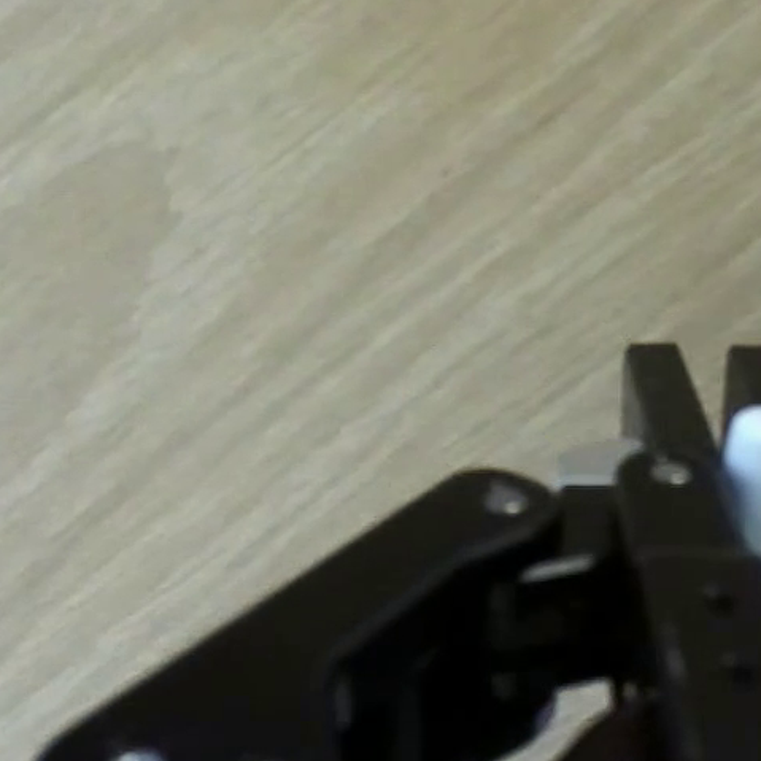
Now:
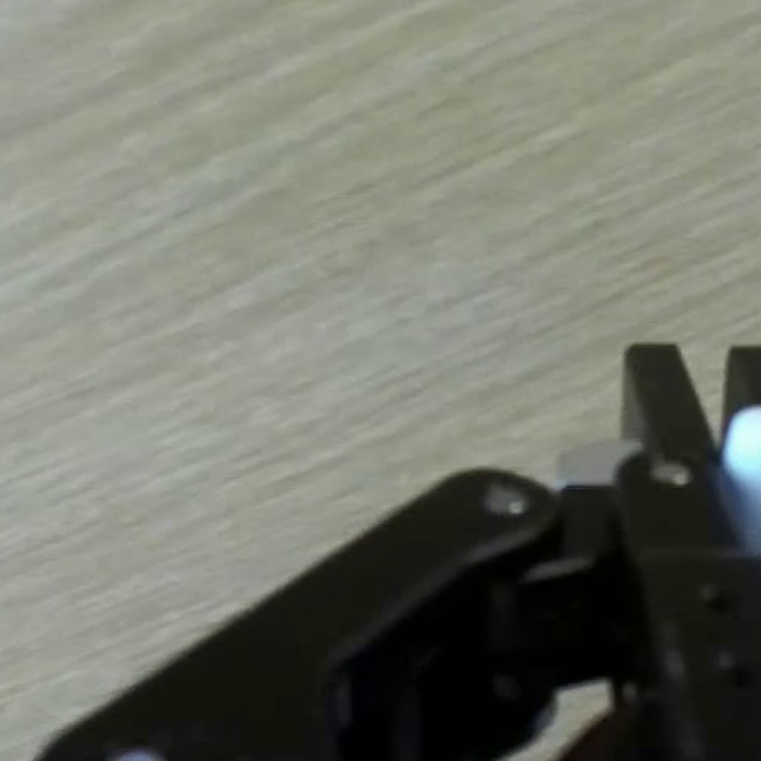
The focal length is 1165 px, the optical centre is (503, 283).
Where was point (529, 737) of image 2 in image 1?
on the gripper
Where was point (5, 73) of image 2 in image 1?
[165, 398]
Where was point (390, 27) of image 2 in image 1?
[470, 280]
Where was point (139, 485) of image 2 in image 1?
hidden
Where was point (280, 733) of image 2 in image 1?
on the gripper
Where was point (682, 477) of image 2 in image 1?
on the gripper
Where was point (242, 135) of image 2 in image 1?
[367, 405]
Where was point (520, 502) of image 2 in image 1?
on the gripper
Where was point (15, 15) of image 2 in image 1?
[161, 349]
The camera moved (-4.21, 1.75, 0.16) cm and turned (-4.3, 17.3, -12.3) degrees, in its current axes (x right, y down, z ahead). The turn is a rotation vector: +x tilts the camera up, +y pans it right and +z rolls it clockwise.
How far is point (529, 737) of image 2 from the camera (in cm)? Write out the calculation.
Match in image 1: it moves with the camera, so can't triangulate
Depth ≈ 12.3 cm
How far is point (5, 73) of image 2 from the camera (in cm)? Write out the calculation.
Match in image 1: (165, 398)
Lens distortion: small
Corrected for the turn = (165, 398) rotated by (4.3, -17.3, 12.3) degrees = (-274, 194)
Shift in x = -274 - 5 = -279 px
Pixels from centre = -274 - 503 = -777 px
Depth = (focal length × move right - pixels from centre × move ahead) / shift = (1165 × (-4.21) - (-777) × 0.16) / (-279) = (-4904.65 - (-124.32)) / (-279) = -4780.33 / (-279) = 17.1 cm
